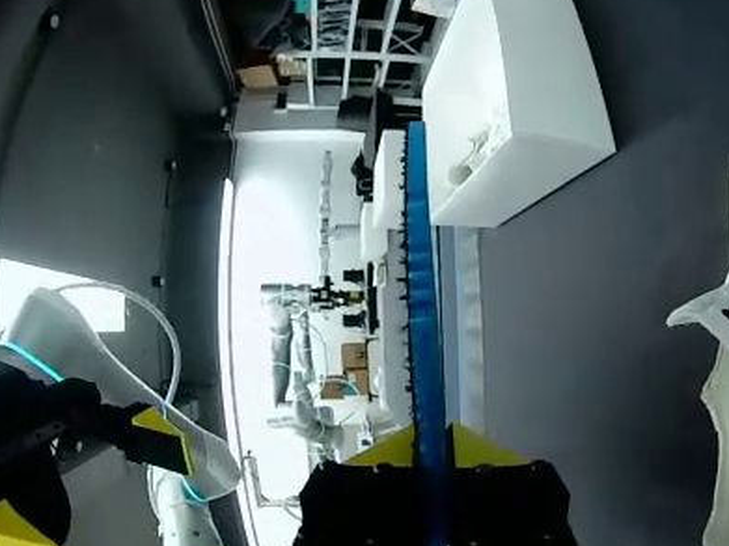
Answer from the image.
[request] When you look at this picture and think about how far things are from the camera, which would you say is nearer, the spot at pixel (191, 101) or the spot at pixel (647, 472)?
[reply] spot at pixel (647, 472)
[request] Compared with the spot at pixel (573, 313), is the spot at pixel (138, 366) farther from the camera? True or false?
[reply] True
[request] Where along the depth axis is the spot at pixel (362, 125), counting from the camera? (in feet)
[reply] 14.0
[request] closer one? the spot at pixel (215, 407) / the spot at pixel (537, 379)
[reply] spot at pixel (537, 379)
